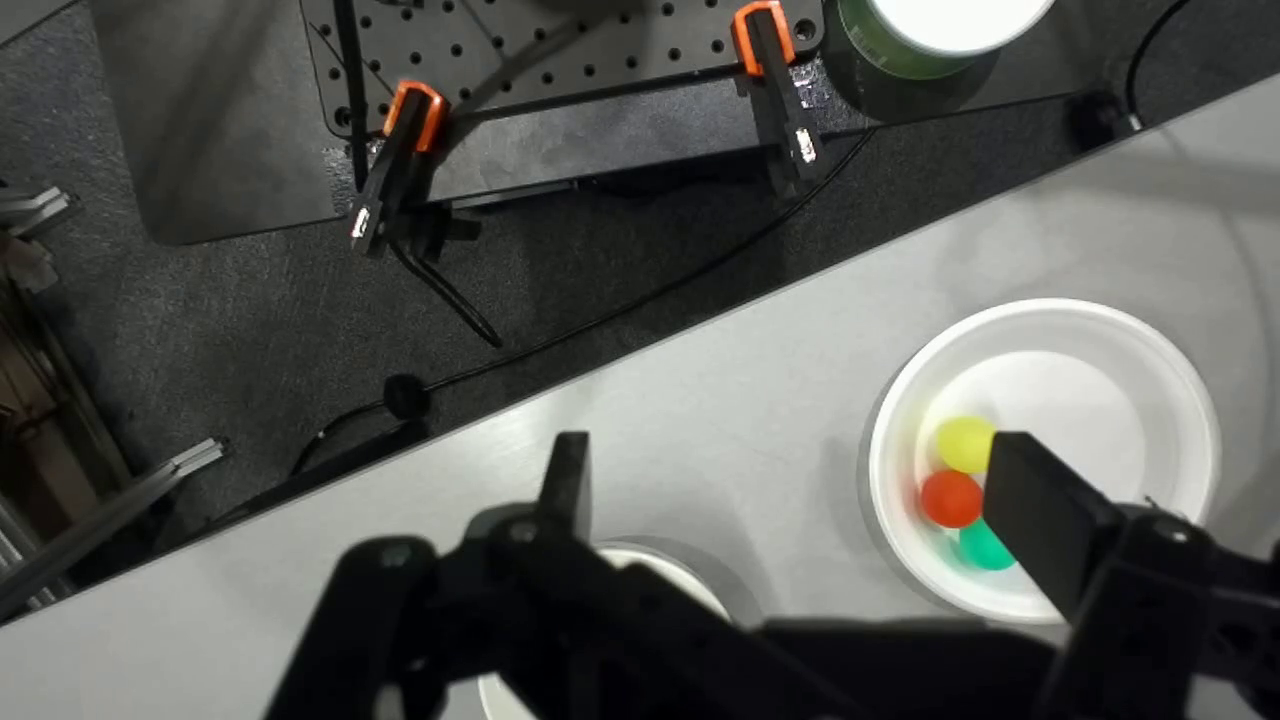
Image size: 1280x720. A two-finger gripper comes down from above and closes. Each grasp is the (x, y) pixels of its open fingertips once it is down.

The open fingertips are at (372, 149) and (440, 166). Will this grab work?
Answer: Yes

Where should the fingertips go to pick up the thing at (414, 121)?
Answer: [[365, 164], [422, 187]]

